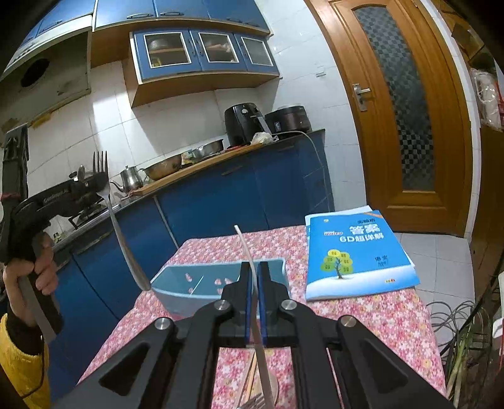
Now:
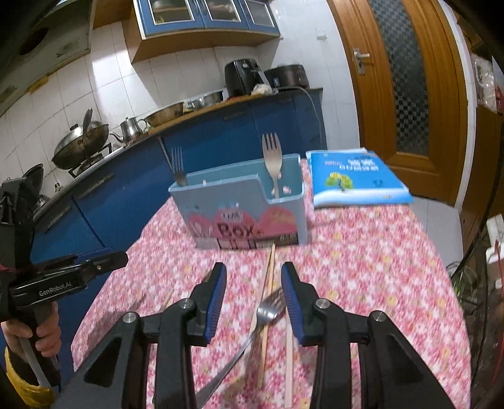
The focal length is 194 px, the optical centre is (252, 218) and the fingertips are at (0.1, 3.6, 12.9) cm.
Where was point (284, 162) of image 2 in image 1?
[269, 265]
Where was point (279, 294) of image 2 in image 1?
[256, 402]
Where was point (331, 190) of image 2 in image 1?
[326, 278]
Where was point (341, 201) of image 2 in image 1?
[337, 294]
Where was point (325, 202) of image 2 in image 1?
[318, 296]
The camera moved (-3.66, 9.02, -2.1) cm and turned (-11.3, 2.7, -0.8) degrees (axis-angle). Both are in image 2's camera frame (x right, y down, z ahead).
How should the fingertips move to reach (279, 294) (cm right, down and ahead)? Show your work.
In image 1: (256, 402)
Lens distortion: too large to triangulate
Estimated depth: about 20.3 cm
Right of the camera: about 3.0 cm
Down from the camera: about 8.5 cm
Offset = (right, down, depth) - fingertips = (3.0, 8.5, 20.3) - (0.1, 3.6, 12.9) = (2.9, 4.9, 7.4) cm
Between the fingers? no
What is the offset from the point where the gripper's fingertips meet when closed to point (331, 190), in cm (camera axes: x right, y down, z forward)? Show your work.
In image 1: (326, 278)
Lens distortion: too large to triangulate
Estimated depth: about 32.9 cm
Right of the camera: about 14.3 cm
Down from the camera: about -5.2 cm
Offset = (right, down, depth) - fingertips = (14.3, -5.2, 32.9) - (0.1, 3.6, 12.9) = (14.2, -8.8, 20.0) cm
Between the fingers? no
